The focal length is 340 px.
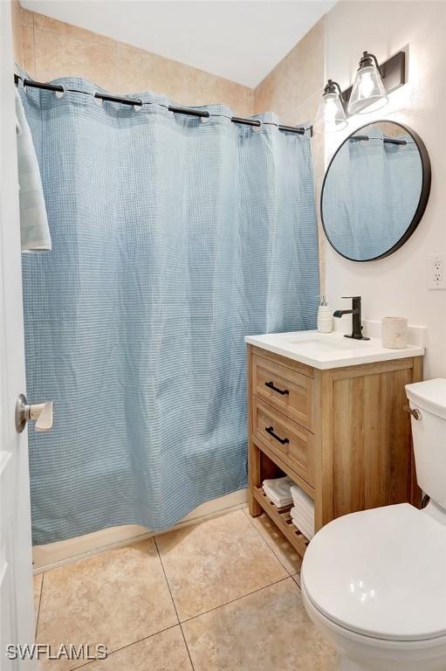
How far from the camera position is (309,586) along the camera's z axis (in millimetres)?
818

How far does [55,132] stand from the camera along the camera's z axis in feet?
4.29

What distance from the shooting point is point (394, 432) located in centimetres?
124

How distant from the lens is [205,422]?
5.58 ft

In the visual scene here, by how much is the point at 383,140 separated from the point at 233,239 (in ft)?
2.48

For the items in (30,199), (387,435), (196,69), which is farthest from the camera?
(196,69)

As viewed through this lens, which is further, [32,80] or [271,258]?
[271,258]

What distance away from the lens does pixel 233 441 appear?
177 centimetres

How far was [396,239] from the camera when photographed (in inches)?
53.0

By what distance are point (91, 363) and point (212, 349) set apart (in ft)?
1.86

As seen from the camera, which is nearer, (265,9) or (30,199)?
(30,199)

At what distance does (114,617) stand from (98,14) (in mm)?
2585

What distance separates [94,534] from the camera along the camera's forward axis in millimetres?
1508

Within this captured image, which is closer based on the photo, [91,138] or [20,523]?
[20,523]

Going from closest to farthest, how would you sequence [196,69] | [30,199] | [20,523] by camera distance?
[20,523], [30,199], [196,69]

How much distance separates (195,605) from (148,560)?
1.02ft

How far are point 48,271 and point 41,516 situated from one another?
102cm

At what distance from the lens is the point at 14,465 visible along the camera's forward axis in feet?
2.07

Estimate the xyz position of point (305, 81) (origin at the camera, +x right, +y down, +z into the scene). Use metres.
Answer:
(0.44, -1.35, 1.78)

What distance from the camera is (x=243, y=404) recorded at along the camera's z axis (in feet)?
5.94

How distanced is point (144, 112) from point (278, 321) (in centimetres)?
113

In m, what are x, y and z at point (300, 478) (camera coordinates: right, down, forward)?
(0.29, 0.54, 1.26)

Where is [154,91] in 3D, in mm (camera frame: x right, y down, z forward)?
(-384, -1374, 1891)
